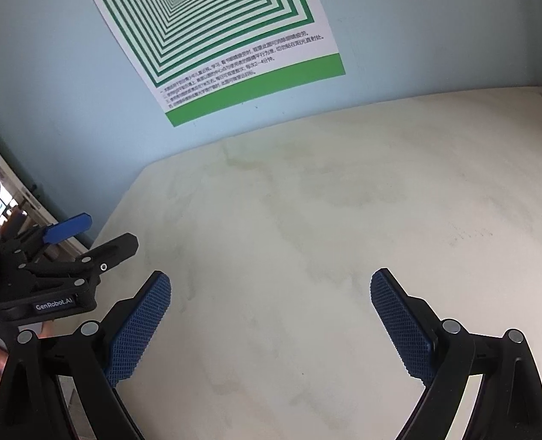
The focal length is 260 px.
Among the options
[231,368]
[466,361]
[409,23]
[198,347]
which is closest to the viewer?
[466,361]

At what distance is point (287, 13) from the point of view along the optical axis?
38.8 cm

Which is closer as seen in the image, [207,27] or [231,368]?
[231,368]

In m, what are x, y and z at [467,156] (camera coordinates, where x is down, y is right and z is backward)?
(-0.087, 0.287, -0.295)

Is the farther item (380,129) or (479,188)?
(380,129)

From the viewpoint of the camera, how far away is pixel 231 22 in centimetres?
42.3

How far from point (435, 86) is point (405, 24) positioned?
5.68 inches

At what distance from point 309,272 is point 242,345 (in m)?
0.115

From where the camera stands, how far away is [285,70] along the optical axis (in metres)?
0.488

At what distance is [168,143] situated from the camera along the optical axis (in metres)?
0.731

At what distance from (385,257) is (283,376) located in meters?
0.165

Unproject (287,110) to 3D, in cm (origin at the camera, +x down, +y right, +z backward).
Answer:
(-25.1, 3.7, -56.2)

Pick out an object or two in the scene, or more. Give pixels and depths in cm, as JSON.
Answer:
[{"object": "green poster", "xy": [206, 17], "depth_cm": 42.0}]

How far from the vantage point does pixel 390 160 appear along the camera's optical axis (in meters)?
0.358

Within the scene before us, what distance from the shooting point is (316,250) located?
1.033 feet

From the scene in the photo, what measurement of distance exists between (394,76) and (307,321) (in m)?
0.481

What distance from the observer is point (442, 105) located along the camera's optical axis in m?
0.389

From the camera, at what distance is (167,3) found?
0.396 m
